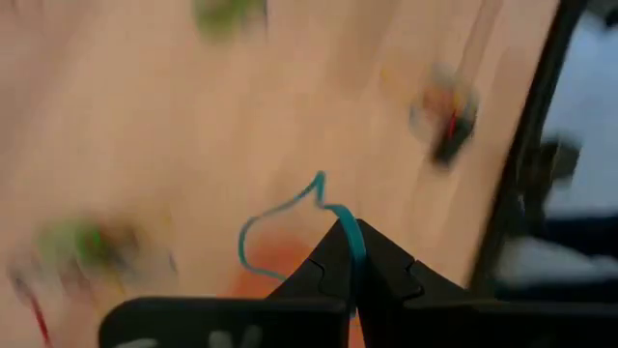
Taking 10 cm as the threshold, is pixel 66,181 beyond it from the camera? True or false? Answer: True
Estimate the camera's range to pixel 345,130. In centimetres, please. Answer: Approximately 33.9 cm
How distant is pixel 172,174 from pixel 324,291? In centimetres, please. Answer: Approximately 28.9 cm
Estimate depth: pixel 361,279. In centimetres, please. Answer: Approximately 8.5 cm
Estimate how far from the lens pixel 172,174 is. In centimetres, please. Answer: Approximately 31.1 cm
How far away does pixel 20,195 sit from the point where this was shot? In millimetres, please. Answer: Approximately 290 mm
